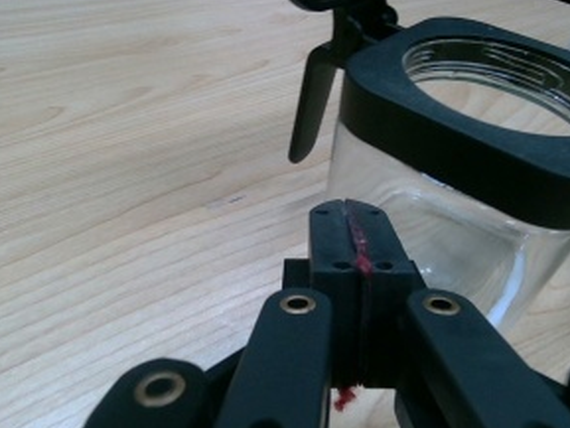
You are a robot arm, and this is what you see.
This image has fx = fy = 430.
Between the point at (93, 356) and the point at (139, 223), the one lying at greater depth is the point at (139, 223).
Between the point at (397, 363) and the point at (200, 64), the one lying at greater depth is the point at (200, 64).
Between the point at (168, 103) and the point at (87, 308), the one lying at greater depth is the point at (168, 103).
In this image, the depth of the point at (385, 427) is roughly 125 millimeters.
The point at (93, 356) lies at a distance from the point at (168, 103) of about 157 millimeters.
